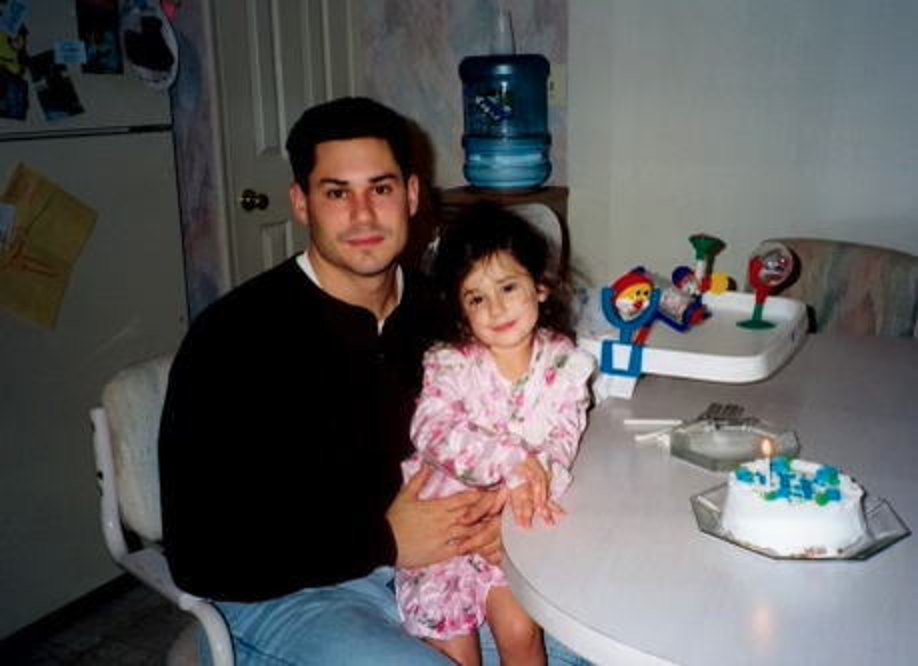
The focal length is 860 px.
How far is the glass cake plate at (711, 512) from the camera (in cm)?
107.6
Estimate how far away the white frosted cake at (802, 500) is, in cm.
103.0
